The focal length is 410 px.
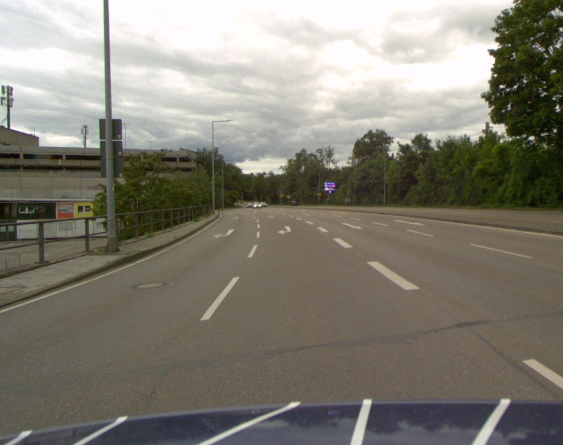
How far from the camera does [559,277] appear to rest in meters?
6.83

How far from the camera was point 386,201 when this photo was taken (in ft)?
189

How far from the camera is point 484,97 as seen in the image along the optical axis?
25619 mm

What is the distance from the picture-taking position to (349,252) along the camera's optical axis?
12.2 metres

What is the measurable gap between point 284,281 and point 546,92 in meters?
23.0

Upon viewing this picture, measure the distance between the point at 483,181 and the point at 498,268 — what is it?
2885 centimetres

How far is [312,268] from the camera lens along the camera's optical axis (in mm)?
9998

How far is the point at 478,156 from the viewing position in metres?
38.4

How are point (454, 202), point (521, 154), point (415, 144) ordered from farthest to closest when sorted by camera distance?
point (415, 144), point (454, 202), point (521, 154)

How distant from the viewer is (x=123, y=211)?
3053cm

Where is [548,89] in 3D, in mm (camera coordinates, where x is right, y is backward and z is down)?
(16699, -22157, -8283)

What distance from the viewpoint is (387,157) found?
6134 centimetres

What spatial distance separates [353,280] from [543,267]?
13.7 feet

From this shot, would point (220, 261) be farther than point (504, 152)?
No

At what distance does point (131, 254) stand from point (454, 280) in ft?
33.2

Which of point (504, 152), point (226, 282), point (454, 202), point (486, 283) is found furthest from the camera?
point (454, 202)

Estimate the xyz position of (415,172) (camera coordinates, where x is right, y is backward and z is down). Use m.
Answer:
(17.09, -48.93, -6.18)

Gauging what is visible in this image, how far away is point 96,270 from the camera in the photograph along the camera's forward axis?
37.2 ft

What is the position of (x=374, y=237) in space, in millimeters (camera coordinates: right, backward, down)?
(3807, -15950, 629)

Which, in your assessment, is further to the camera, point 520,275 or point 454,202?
point 454,202

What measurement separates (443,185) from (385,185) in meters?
17.4

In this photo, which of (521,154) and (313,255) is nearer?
(313,255)

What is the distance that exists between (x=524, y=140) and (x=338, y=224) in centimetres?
1800
